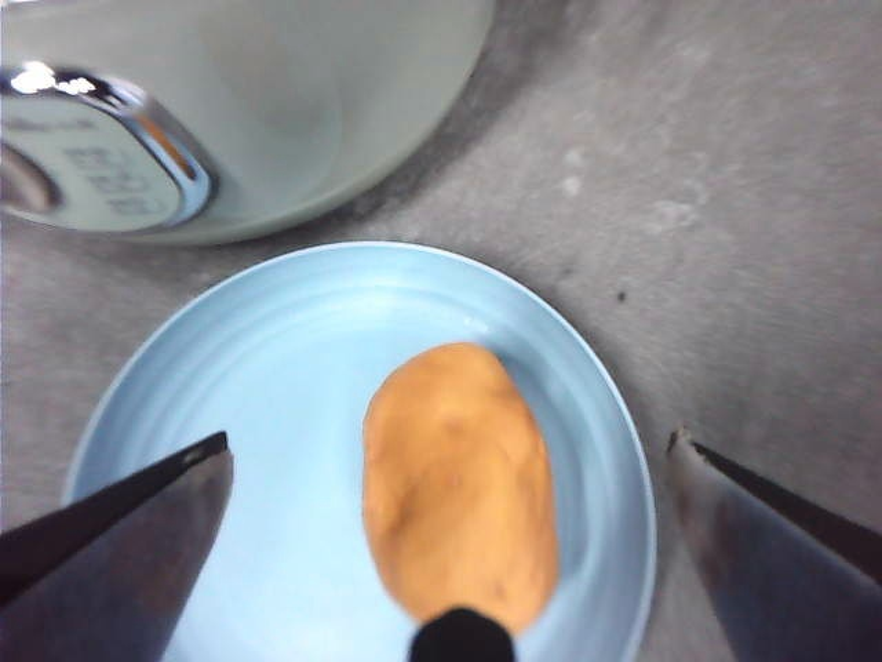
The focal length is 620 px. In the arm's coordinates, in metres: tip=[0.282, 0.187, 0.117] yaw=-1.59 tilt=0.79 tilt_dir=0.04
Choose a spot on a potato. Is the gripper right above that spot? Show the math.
Potato: at (460, 484)
Going straight down, the gripper lands at: (458, 485)
Offset right in the picture ~ 0.000 m
Offset up in the picture ~ 0.000 m
Picture right, in the arm's axes = (cos(yaw), sin(yaw)) = (cos(-1.59), sin(-1.59)) = (-0.019, -1.000)
Picture up, in the arm's axes = (-sin(yaw), cos(yaw)) = (1.000, -0.019)
Move = offset right * picture right + offset up * picture up = 0.000 * (-0.019, -1.000) + 0.000 * (1.000, -0.019) = (0.000, 0.000) m
Goal = tip + move = (0.282, 0.187) + (0.000, 0.000) = (0.282, 0.187) m
Distance to move = sqrt(0.000**2 + 0.000**2) = 0.000 m
Lined up (within 0.02 m)? 0.000 < 0.02, so yes
